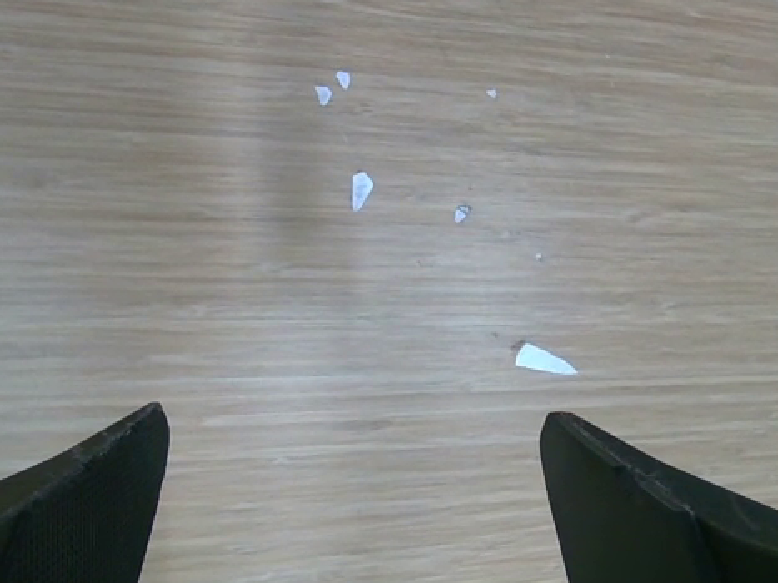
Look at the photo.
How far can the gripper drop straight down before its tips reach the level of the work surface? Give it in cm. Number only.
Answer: 14.5
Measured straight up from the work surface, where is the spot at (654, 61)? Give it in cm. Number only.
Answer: 0.0
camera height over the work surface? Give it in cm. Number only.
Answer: 28.0
